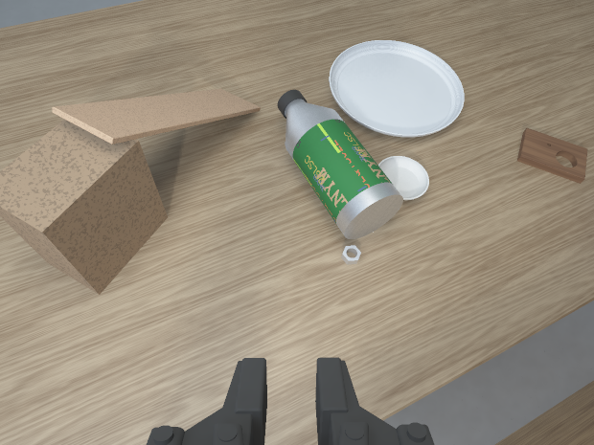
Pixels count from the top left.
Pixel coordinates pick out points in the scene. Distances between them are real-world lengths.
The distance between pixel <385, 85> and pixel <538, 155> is 19.9 cm.
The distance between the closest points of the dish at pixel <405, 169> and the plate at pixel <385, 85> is 2.8 cm.
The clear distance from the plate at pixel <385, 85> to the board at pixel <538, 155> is 8.0 cm.
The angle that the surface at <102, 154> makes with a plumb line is 90°.
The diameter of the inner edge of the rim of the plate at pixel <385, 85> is 16.5 cm.
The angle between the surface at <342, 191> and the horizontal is 45°.
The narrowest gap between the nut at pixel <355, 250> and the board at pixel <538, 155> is 23.4 cm.
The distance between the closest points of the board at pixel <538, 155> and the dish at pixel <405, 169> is 12.0 cm.
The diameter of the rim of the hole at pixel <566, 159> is 2.5 cm.
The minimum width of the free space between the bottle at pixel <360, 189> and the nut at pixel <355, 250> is 0.6 cm.
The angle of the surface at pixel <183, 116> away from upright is 57°.
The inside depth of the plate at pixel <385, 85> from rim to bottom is 1.1 cm.
